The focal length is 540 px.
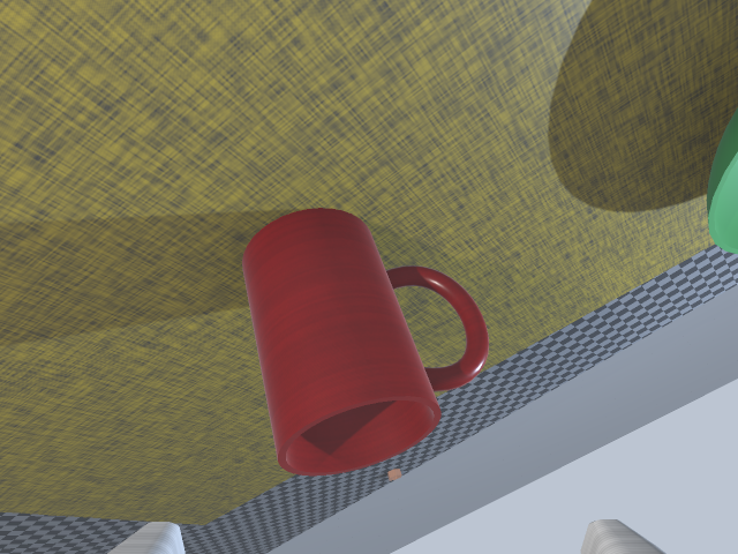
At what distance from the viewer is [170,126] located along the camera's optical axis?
0.190m

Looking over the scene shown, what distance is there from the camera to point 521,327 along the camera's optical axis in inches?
15.25

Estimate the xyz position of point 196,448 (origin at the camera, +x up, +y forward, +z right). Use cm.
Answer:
(-12.4, 39.0, -12.5)

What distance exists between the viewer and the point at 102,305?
0.819ft

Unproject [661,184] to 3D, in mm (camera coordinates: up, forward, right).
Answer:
(52, 301, 163)

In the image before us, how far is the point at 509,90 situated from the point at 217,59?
0.116 meters

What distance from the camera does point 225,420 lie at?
1.213 feet

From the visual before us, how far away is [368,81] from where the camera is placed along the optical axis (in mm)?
199

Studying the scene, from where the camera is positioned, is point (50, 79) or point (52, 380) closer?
point (50, 79)

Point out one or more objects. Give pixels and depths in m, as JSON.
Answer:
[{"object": "nut", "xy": [394, 474], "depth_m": 0.549}, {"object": "mug", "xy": [345, 344], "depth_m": 0.196}]

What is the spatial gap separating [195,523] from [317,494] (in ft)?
0.390

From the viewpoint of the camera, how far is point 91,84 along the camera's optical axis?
6.76 inches

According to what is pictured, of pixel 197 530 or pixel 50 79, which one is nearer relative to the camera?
pixel 50 79

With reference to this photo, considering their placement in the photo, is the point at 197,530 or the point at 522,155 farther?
the point at 197,530

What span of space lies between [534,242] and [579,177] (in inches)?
1.90

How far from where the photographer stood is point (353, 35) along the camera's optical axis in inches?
7.23

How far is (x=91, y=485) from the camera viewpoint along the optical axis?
38.8 cm

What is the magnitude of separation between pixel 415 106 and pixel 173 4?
0.310ft
